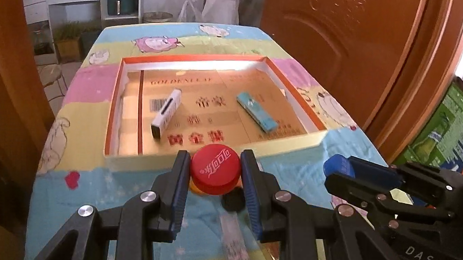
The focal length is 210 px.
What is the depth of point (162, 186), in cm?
8.9
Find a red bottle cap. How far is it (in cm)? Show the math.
Location: (215, 165)
Opposite edges: (215, 143), (215, 195)
Apparent size = 195 - 143 = 52 px
Physical size ≈ 3.0 cm
Distance from the camera = focal length * physical size / apparent size = 210 * 3.0 / 52 = 12.1 cm
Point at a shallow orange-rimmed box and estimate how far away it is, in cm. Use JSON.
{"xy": [210, 81], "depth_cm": 38.8}
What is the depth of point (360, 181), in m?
0.116
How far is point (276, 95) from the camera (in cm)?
37.5
